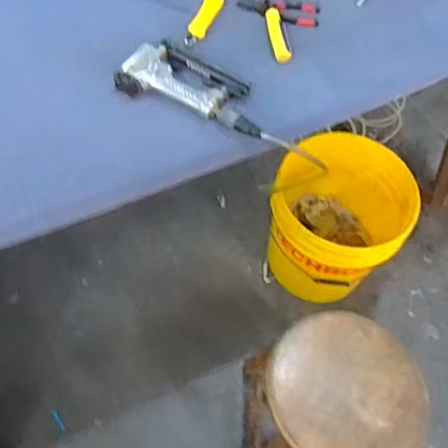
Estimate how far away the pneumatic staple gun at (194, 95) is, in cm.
93.1
